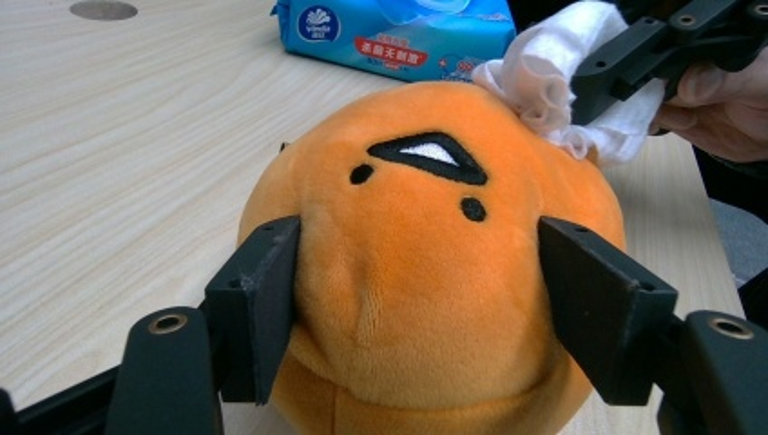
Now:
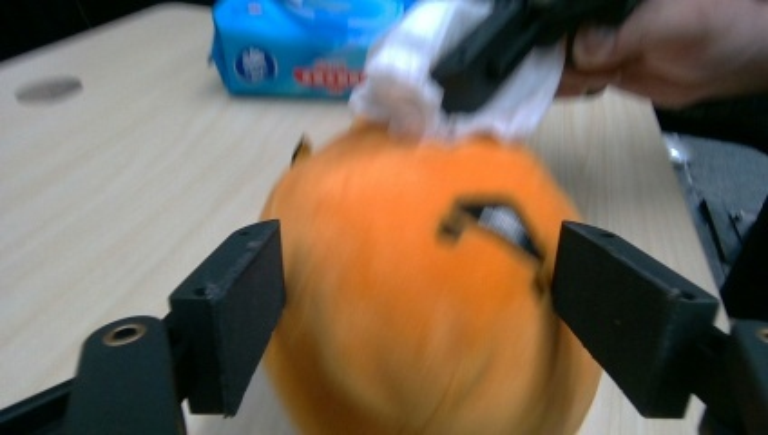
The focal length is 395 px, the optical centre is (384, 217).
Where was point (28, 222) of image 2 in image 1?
[75, 128]
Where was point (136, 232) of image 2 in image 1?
[183, 159]
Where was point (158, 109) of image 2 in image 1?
[212, 49]
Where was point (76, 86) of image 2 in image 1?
[131, 11]
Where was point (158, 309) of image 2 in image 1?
[201, 235]
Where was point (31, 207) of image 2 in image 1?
[79, 115]
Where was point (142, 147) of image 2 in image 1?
[193, 81]
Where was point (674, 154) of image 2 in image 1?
hidden
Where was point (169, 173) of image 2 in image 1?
[219, 110]
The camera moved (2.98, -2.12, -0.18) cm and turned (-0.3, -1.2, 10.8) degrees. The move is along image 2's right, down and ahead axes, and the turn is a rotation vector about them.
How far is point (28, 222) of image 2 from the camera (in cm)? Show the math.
In image 1: (75, 128)
Lens distortion: small
With the camera's turn undone = (75, 128) rotated by (0.3, 1.2, -10.8) degrees = (77, 185)
Disparity in x = 77 - 28 = 49 px
Pixels from centre = 77 - 384 = -307 px
Depth = (focal length * move right - pixels from centre * move ahead) / disparity = (395 * 2.98 - (-307) * (-0.18)) / 49 = (1177.1 - 55.26) / 49 = 1121.84 / 49 = 22.9 cm
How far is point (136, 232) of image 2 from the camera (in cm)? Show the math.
In image 1: (183, 159)
Lens distortion: small
With the camera's turn undone = (183, 159) rotated by (0.3, 1.2, -10.8) degrees = (186, 195)
Disparity in x = 186 - 136 = 50 px
Pixels from centre = 186 - 384 = -198 px
Depth = (focal length * move right - pixels from centre * move ahead) / disparity = (395 * 2.98 - (-198) * (-0.18)) / 50 = (1177.1 - 35.64) / 50 = 1141.46 / 50 = 22.8 cm
